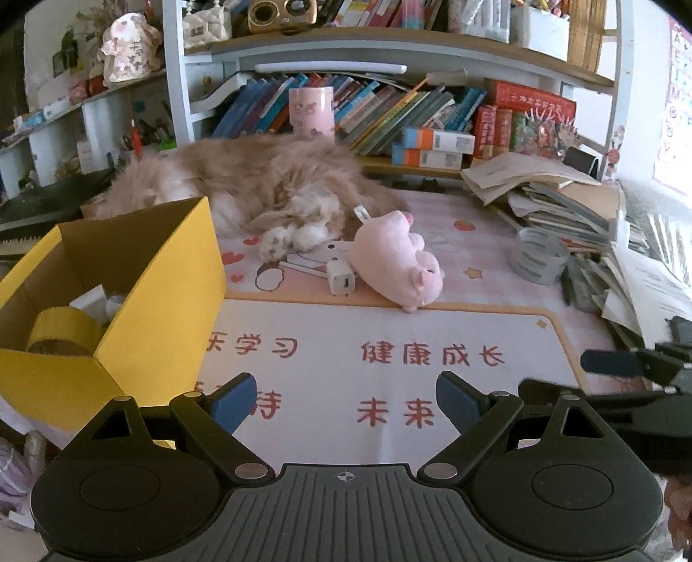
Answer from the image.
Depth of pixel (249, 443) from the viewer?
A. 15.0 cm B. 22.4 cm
B

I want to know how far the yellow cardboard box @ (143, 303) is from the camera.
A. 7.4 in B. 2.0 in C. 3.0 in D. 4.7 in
A

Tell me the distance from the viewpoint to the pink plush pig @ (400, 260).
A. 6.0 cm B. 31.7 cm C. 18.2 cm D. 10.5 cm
B

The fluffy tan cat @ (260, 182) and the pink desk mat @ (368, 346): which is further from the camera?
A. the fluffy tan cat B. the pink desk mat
A

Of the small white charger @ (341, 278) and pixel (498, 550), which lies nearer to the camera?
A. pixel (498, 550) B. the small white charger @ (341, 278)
A

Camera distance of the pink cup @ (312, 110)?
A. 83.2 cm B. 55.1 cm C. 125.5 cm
B

